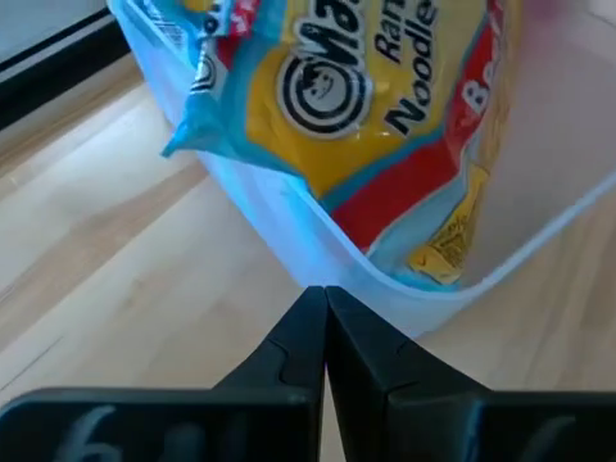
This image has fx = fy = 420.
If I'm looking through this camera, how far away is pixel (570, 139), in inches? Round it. 8 inches
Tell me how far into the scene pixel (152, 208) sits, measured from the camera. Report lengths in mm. 168 millimeters
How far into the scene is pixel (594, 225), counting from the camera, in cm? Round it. 18 centimeters
